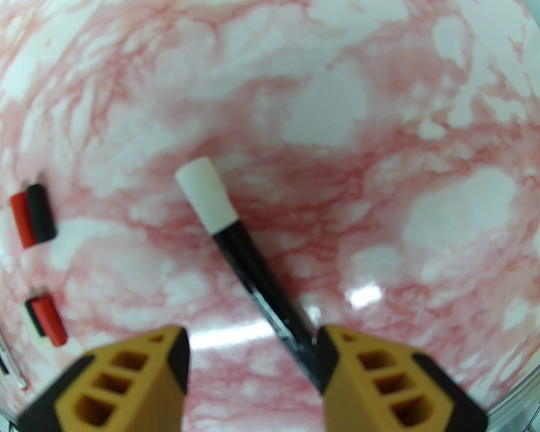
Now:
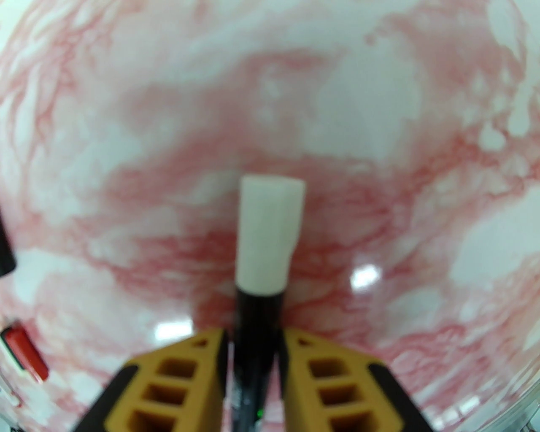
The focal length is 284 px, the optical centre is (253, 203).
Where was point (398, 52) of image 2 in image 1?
[350, 73]
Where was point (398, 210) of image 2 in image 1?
[352, 181]
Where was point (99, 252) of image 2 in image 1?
[137, 215]
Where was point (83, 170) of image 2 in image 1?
[131, 155]
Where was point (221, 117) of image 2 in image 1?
[230, 120]
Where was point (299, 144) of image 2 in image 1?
[280, 137]
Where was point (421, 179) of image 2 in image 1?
[369, 159]
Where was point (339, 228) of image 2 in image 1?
[309, 193]
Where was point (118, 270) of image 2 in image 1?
[150, 229]
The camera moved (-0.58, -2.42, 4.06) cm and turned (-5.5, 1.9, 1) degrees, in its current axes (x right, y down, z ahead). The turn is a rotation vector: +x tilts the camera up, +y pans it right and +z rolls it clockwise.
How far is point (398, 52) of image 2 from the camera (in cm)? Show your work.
Match in image 1: (350, 73)
Lens distortion: too large to triangulate
Depth ~ 7.0 cm
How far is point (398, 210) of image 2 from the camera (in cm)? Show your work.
Match in image 1: (352, 181)
Lens distortion: too large to triangulate
Depth ~ 8.1 cm
